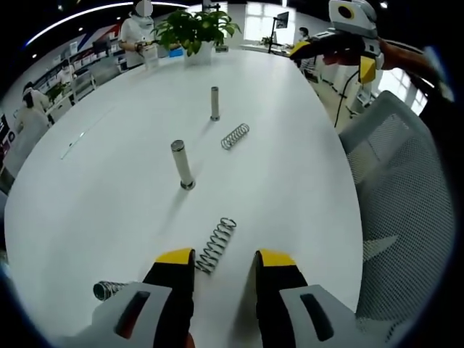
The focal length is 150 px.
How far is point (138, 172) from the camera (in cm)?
17.4
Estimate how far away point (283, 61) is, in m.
0.856
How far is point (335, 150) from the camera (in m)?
0.219
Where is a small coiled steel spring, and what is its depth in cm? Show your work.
Location: (215, 244)
Edges: (208, 240), (225, 249)
Size in pixels = √((225 − 208)² + (249 − 240)²) = 19 px
True size ≈ 1.7 cm
Depth = focal length × true size / size in pixels = 150 × 1.7 / 19 = 13.4 cm
